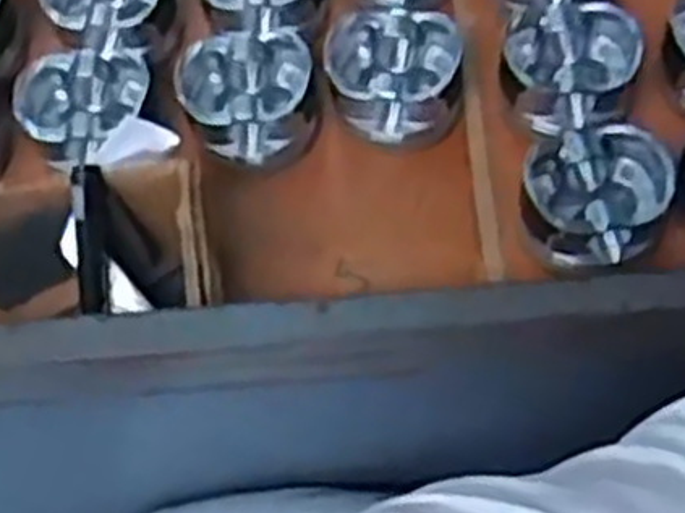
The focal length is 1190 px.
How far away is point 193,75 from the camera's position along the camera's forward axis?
2.505 ft

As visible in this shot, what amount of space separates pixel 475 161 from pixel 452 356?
28.0 cm

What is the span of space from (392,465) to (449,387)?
0.104 m

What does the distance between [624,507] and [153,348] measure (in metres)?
0.258

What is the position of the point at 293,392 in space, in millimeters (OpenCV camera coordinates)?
(-21, 58, 510)

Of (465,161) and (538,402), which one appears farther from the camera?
(465,161)

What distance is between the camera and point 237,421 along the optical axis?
54.3 cm

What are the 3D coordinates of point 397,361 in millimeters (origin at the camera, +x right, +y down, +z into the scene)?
(22, 43, 485)

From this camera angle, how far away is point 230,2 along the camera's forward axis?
0.786 meters

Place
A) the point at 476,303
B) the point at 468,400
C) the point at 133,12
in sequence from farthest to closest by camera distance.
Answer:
the point at 133,12 → the point at 468,400 → the point at 476,303

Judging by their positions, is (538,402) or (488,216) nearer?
(538,402)

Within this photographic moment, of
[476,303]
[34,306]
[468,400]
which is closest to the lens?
[476,303]

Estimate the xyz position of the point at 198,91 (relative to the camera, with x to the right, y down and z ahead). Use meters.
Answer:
(-0.093, -0.107, 0.770)

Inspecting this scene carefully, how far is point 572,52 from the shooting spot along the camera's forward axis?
0.755m

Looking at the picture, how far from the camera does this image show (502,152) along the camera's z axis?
0.760 metres

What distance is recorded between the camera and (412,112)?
0.737m

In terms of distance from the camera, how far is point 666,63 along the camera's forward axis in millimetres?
748

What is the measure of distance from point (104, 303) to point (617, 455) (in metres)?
0.431

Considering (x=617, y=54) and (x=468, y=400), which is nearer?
(x=468, y=400)

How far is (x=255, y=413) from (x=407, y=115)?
269mm

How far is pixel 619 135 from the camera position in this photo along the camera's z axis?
0.702 meters

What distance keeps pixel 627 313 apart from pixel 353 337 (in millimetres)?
107

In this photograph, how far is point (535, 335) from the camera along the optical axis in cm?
47.3
